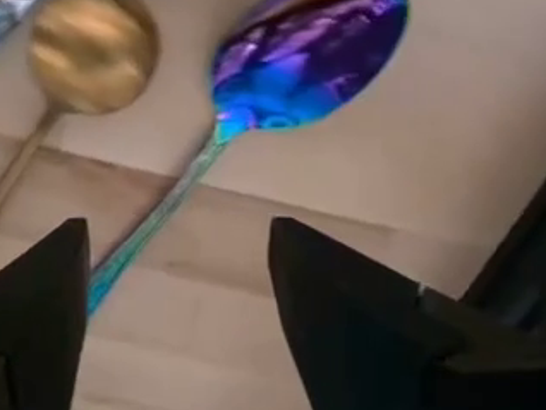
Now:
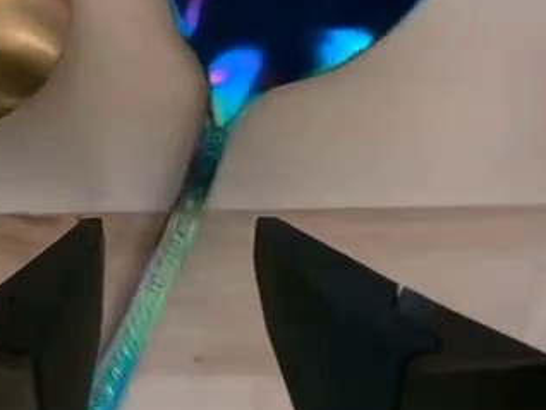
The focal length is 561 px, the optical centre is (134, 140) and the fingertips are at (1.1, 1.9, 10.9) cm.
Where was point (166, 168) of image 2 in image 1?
[181, 155]
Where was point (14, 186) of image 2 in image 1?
[96, 145]
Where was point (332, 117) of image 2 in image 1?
[276, 152]
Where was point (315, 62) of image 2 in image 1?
[277, 123]
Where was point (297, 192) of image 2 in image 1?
[247, 185]
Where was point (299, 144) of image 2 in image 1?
[255, 161]
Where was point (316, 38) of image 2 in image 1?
[280, 113]
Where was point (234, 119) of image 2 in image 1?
[228, 141]
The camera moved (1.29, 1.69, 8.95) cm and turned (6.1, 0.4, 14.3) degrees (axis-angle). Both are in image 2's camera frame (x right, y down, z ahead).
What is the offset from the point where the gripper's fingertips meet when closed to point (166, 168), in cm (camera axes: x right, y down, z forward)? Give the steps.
In image 1: (181, 155)
Lens distortion: small
With the camera's turn undone = (181, 155) rotated by (-6.1, -0.4, -14.3) degrees = (187, 203)
Parallax in y = 203 - 168 = 35 px
Pixels from centre = 203 - 140 = 63 px
Depth = (focal length * move down - pixels from centre * move ahead) / parallax = (561 * 1.69 - 63 * 8.95) / 35 = (948.09 - 563.85) / 35 = 384.24 / 35 = 11.0 cm
Right of the camera = (x - centre x) * depth / focal length = (166 - 134) * 11.0 / 561 = 0.6 cm
Down from the camera = (y - centre y) * depth / focal length = (168 - 140) * 11.0 / 561 = 0.5 cm
From the fingertips = (right, down, depth) - fingertips = (0.6, 0.5, 11.0) - (1.1, 1.9, 10.9) = (-0.5, -1.4, 0.1) cm
Between the fingers? maybe
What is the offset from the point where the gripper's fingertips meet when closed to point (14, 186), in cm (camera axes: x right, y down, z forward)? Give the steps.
In image 1: (96, 145)
Lens distortion: small
With the camera's turn undone = (96, 145) rotated by (-6.1, -0.4, -14.3) degrees = (102, 214)
Parallax in x = 102 - 14 = 88 px
Pixels from centre = 102 - 134 = -32 px
Depth = (focal length * move right - pixels from centre * move ahead) / parallax = (561 * 1.29 - (-32) * 8.95) / 88 = (723.69 - (-286.4)) / 88 = 1010.09 / 88 = 11.5 cm
Right of the camera = (x - centre x) * depth / focal length = (14 - 134) * 11.5 / 561 = -2.5 cm
Down from the camera = (y - centre y) * depth / focal length = (186 - 140) * 11.5 / 561 = 0.9 cm
From the fingertips = (right, down, depth) - fingertips = (-2.5, 0.9, 11.5) - (1.1, 1.9, 10.9) = (-3.6, -1.0, 0.6) cm
Between the fingers? maybe
